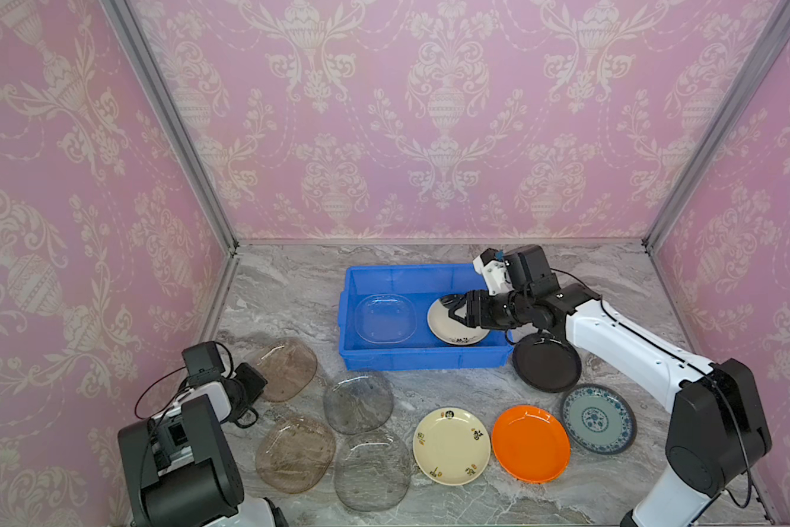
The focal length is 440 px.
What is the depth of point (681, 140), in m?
1.03
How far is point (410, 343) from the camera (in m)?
1.01
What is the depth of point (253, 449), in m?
0.88
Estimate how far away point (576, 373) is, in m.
0.96
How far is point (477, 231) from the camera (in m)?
1.25
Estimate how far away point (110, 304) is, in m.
0.80
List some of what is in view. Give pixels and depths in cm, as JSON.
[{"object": "blue floral patterned plate", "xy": [598, 418], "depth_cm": 90.7}, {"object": "orange round plate", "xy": [531, 445], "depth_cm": 86.2}, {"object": "cream plate with flowers", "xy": [451, 446], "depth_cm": 86.6}, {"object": "brown glass plate", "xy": [293, 454], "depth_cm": 87.0}]
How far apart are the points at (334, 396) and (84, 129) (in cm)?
65.9
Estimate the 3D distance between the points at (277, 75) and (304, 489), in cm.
82.4
